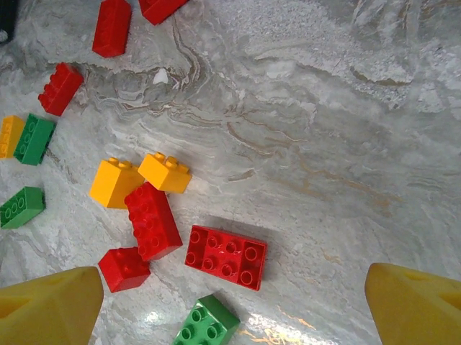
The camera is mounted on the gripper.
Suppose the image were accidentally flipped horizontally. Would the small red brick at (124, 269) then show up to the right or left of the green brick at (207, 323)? right
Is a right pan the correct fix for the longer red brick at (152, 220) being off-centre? no
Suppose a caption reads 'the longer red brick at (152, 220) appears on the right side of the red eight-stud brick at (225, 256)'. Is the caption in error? yes
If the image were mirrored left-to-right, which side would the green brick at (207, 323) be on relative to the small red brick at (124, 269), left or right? left
